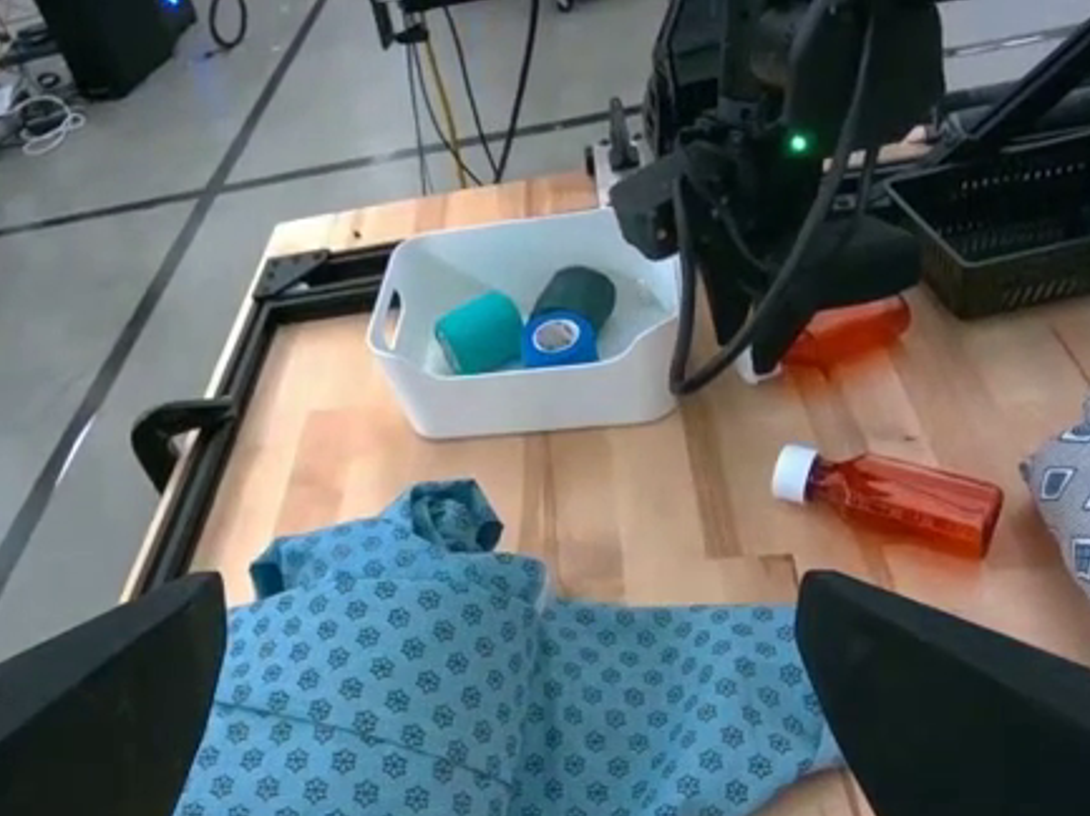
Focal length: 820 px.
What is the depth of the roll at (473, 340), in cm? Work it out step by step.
Real size: about 6.0 cm
Opposite edges: (443, 356), (522, 317)
Size in pixels = sqrt((522 - 443)^2 + (356 - 317)^2) = 88 px
Depth = focal length * real size / size in pixels = 820 * 6.0 / 88 = 55.9 cm
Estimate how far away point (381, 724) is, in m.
0.324
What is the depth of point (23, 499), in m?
2.006
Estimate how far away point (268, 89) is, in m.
3.594
